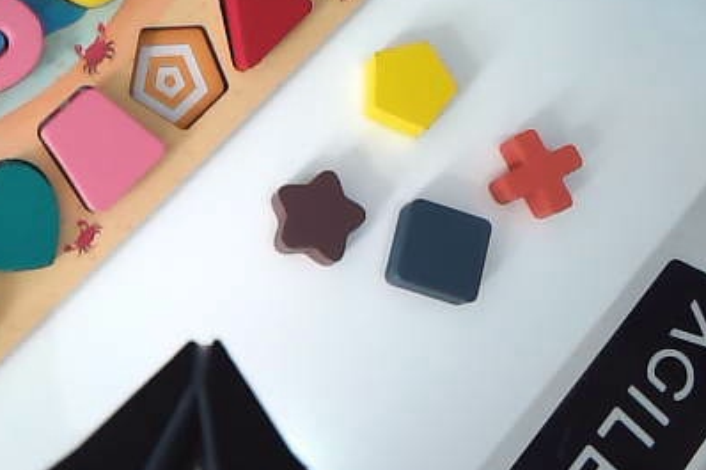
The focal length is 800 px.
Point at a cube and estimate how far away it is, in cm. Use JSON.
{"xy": [439, 252], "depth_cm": 25.5}
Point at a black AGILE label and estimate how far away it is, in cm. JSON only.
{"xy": [630, 430], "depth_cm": 29.8}
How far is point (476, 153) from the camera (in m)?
0.276
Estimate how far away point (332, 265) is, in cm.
25.7
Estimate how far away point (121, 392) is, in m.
0.233
